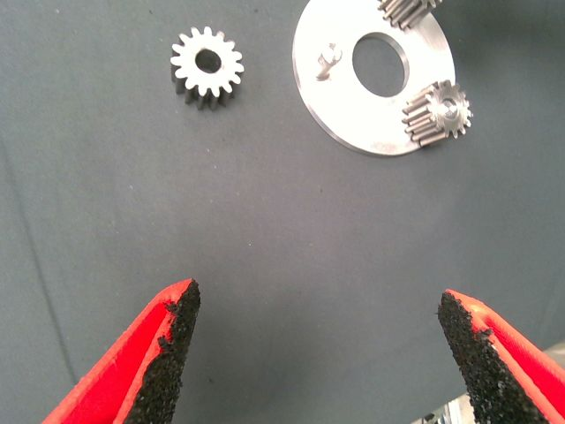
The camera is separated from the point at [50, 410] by 182 mm.
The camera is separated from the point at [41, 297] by 184 mm.
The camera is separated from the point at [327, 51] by 218 mm.
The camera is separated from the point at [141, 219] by 202 mm.
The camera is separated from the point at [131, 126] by 204 mm.
